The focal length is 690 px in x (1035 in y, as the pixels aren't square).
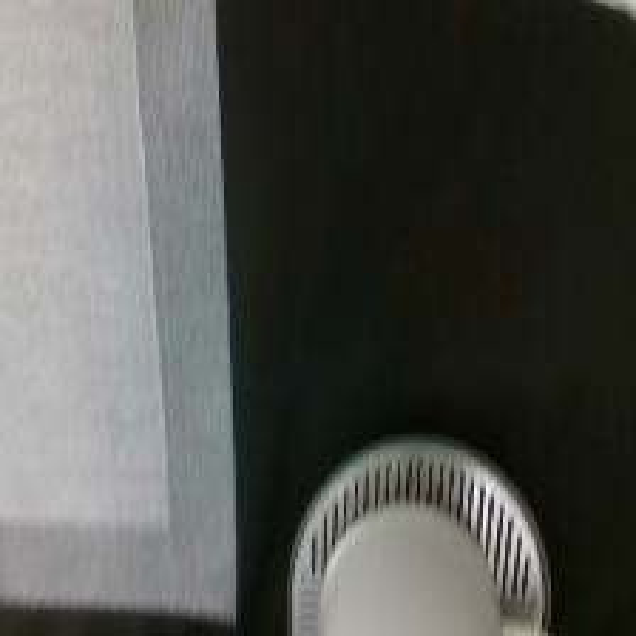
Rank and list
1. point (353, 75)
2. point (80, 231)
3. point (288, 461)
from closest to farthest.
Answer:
1. point (353, 75)
2. point (80, 231)
3. point (288, 461)

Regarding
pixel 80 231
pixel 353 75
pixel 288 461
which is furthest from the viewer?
pixel 288 461

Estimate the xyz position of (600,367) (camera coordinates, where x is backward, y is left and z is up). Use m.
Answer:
(-0.382, -0.148, -0.018)

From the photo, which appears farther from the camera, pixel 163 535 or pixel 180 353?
pixel 163 535

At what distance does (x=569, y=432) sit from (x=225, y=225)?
0.20 meters

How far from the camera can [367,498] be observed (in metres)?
0.39

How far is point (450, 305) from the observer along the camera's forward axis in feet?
1.24

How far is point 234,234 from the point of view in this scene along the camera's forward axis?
37.7cm

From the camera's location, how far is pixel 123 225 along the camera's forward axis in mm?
381

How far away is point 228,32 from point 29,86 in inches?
4.20

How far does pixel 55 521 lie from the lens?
0.43 metres

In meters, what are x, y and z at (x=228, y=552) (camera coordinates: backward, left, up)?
(-0.428, 0.061, -0.095)

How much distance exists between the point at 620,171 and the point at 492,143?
0.211 feet

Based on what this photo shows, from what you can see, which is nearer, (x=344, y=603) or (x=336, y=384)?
(x=344, y=603)

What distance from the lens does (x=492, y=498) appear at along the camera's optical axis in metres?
0.38

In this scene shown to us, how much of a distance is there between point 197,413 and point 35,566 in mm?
132

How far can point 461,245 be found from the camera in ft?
1.21

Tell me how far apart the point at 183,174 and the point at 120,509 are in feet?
0.49

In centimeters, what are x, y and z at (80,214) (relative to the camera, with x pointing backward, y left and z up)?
(-38.1, 13.4, 3.8)

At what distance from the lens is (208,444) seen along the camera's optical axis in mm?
411

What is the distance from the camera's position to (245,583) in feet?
1.42

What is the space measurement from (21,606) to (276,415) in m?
0.19

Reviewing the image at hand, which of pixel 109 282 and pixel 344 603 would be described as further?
pixel 109 282
